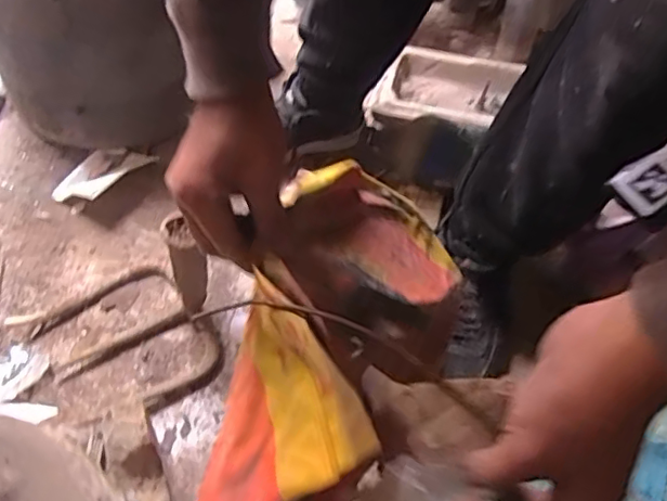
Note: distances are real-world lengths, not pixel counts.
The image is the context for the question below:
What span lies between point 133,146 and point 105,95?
115 mm

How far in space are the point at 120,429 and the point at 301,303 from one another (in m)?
0.316

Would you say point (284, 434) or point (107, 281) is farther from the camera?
point (107, 281)

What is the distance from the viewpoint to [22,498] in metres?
0.319

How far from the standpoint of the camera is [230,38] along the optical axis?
0.376 m

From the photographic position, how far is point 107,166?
960 millimetres

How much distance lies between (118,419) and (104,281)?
0.282 m

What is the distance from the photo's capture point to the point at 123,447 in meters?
0.602

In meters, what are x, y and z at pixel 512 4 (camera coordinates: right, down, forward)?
(0.293, -0.407, 1.084)

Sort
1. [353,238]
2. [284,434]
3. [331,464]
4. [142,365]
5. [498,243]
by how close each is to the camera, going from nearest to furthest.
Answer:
[331,464], [284,434], [353,238], [498,243], [142,365]

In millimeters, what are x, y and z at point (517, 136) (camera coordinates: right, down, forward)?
(179, -113, 644)

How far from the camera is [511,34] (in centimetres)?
112.1

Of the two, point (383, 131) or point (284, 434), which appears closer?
point (284, 434)

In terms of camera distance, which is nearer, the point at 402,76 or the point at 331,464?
the point at 331,464

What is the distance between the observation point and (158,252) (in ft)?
2.858

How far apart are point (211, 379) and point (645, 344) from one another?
58.2cm

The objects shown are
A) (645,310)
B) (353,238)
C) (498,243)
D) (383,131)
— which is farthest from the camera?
(383,131)

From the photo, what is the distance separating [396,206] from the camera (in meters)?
0.605

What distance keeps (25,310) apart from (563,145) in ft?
2.267

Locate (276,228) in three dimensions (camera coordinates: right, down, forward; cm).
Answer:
(-4.2, -1.6, 44.3)

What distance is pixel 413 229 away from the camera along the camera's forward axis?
2.025ft

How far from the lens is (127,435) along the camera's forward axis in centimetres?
60.9

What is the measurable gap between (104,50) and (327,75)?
31.8 cm
